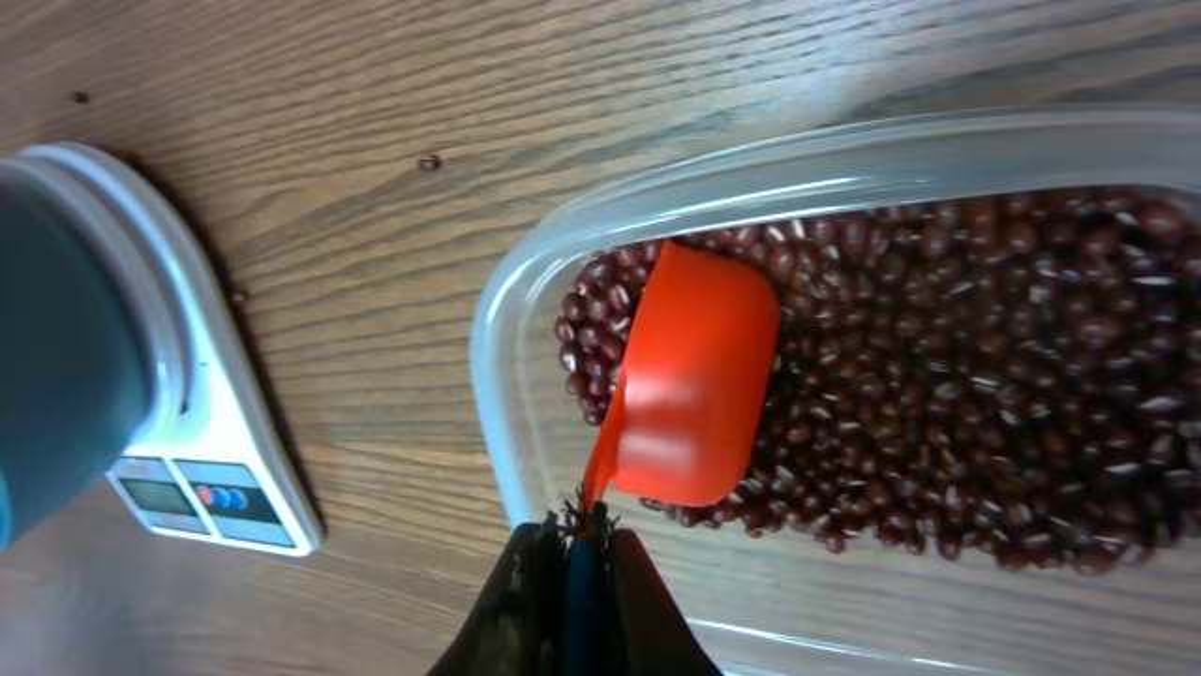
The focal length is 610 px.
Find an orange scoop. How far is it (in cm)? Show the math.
Position in the image: (682, 421)
Opposite edges: (657, 499), (733, 259)
Size in the image = sqrt((733 - 657)^2 + (499 - 259)^2) = 252 px
Physical size ≈ 5.9 cm
Distance from the camera = focal length * physical size / size in the image = 610 * 5.9 / 252 = 14.3 cm
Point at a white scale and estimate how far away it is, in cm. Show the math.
Position in the image: (201, 476)
Opposite edges: (65, 145), (232, 545)
Size in the image = sqrt((232 - 65)^2 + (545 - 145)^2) = 433 px
Physical size ≈ 21.6 cm
Distance from the camera = focal length * physical size / size in the image = 610 * 21.6 / 433 = 30.4 cm
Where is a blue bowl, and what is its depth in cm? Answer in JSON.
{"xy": [72, 363], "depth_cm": 22.6}
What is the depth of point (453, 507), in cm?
27.4
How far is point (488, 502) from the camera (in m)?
0.26
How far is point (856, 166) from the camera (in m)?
0.10
